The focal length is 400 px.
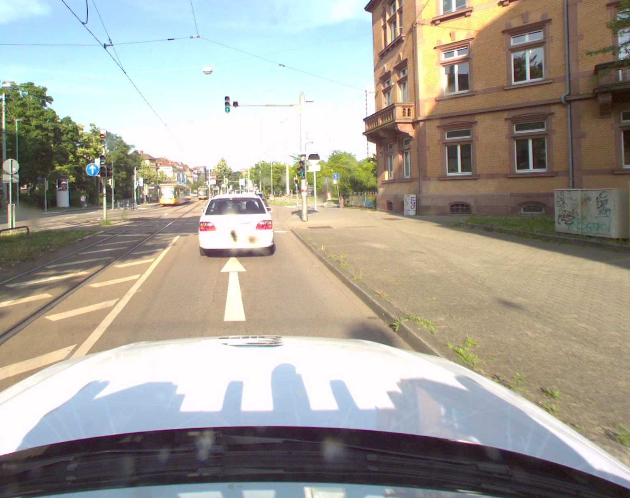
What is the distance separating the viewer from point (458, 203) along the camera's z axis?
1938 cm

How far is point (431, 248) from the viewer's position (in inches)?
381

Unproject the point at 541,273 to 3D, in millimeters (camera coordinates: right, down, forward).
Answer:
(3331, 298, 6877)

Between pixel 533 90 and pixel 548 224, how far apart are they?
7.47 meters

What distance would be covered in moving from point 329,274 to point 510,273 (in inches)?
111

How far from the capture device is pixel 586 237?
32.0 ft

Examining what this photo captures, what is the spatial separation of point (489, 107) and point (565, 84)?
2.60 metres

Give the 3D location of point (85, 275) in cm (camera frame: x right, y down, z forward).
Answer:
(-441, 53, 709)

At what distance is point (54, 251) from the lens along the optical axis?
9934mm

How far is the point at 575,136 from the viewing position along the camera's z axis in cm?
1682

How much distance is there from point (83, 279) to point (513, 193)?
17110 millimetres

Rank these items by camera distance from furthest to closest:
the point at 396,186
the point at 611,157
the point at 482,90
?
the point at 396,186 > the point at 482,90 > the point at 611,157

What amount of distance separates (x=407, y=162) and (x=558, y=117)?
6.91 metres

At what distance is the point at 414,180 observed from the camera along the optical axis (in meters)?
20.9

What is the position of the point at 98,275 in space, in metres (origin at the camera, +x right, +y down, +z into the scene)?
(-4.14, 0.54, 7.07)

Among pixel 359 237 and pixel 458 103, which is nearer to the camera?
pixel 359 237

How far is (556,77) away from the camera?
1684 cm

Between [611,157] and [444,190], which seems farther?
[444,190]

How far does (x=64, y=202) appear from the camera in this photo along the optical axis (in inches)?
1723

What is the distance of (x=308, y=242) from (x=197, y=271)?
3870mm

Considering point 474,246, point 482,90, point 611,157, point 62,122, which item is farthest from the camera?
point 62,122

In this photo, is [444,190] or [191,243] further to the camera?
[444,190]

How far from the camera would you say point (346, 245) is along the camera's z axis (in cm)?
1021
